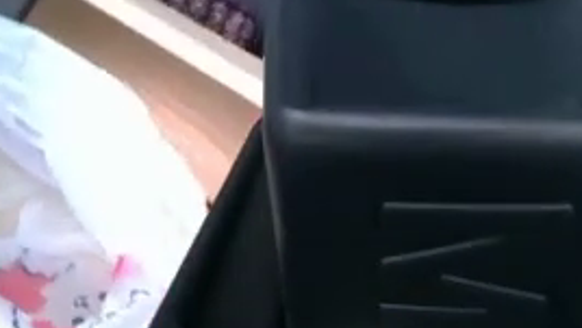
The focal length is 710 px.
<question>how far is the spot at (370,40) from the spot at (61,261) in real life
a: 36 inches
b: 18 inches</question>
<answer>b</answer>
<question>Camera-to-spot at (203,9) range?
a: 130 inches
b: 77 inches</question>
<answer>b</answer>
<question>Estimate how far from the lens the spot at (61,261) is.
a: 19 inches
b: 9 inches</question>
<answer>a</answer>
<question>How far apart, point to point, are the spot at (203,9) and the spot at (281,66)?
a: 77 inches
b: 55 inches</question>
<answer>a</answer>
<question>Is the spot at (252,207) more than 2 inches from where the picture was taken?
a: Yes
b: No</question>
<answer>a</answer>
